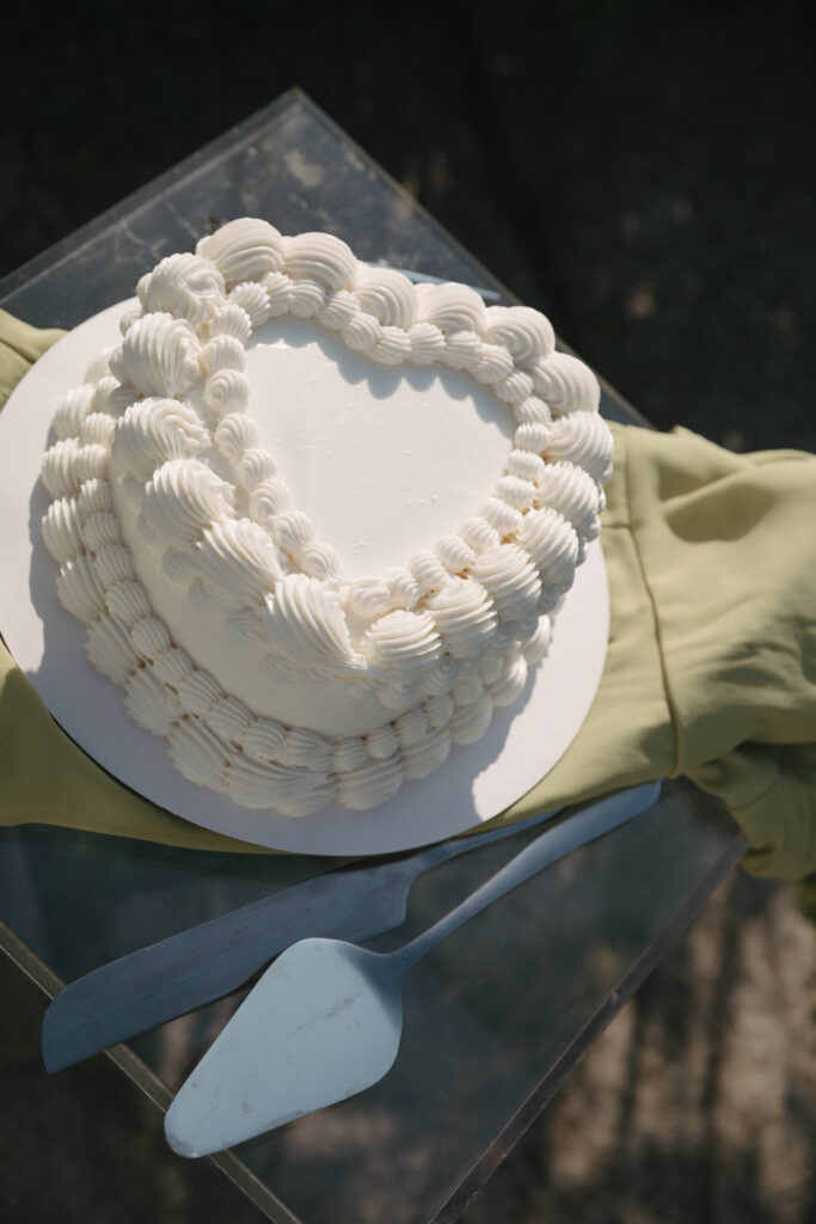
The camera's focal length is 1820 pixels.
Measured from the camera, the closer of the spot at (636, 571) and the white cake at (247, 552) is the white cake at (247, 552).
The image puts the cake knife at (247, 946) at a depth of 773 millimetres.
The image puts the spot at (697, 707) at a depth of 833 millimetres.
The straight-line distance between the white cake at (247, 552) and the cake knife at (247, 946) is 182 millimetres.
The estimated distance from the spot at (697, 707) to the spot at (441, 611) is 173 millimetres.
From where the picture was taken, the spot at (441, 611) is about 715 millimetres away.
